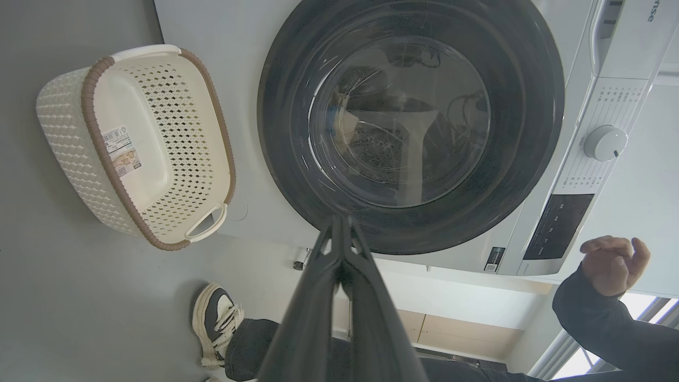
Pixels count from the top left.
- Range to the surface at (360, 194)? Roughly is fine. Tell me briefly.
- Estimated at 53 cm.
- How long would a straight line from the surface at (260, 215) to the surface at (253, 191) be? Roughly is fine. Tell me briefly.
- Around 6 cm, point to point.
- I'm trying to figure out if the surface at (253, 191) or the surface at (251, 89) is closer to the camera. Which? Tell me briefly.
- Looks like the surface at (251, 89).
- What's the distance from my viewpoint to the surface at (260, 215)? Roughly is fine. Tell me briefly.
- 59 cm.
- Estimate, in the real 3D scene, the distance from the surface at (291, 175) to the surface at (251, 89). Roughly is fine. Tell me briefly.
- Just about 17 cm.
